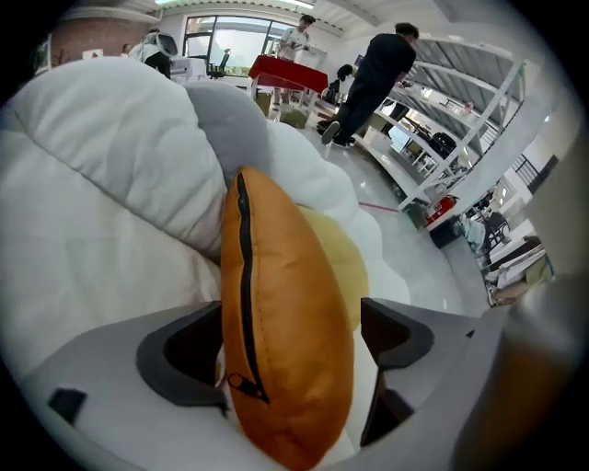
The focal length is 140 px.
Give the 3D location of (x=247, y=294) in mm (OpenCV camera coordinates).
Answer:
(-38, 48, 105)

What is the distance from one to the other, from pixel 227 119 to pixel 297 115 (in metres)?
1.748

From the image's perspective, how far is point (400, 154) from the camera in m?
1.610

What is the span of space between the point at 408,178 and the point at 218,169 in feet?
6.656

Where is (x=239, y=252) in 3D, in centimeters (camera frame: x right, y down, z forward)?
(-5.4, 1.7, 13.2)

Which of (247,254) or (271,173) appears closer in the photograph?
(247,254)

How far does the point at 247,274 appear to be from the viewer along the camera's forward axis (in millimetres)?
116

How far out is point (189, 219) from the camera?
0.140 metres

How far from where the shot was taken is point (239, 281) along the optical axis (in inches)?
4.49

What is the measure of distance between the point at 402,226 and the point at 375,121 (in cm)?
158.5

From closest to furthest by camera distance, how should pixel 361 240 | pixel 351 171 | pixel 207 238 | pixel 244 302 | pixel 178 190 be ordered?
pixel 244 302, pixel 178 190, pixel 207 238, pixel 361 240, pixel 351 171

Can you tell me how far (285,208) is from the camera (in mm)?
179

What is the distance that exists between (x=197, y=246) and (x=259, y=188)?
120 mm

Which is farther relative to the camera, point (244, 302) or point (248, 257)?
point (248, 257)

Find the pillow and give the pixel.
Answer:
(286, 322)

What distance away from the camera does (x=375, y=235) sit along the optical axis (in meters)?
0.483

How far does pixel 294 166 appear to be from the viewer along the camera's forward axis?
38.2cm

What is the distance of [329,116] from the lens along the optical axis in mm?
2553
